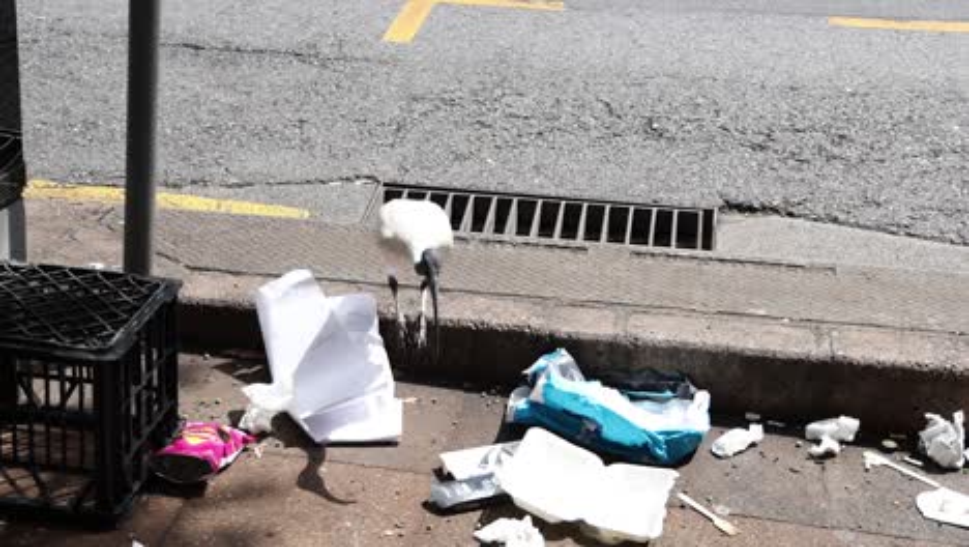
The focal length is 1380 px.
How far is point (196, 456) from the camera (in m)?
3.408
